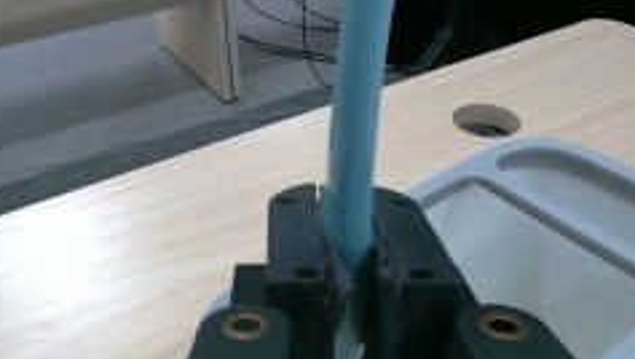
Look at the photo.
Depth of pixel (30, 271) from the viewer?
Approx. 31.5 cm.
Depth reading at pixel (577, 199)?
Approx. 20.3 cm.
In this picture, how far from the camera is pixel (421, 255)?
Approx. 8.6 cm.
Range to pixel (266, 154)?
Approx. 41.0 cm.
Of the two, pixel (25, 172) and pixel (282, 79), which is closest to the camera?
Pixel (25, 172).
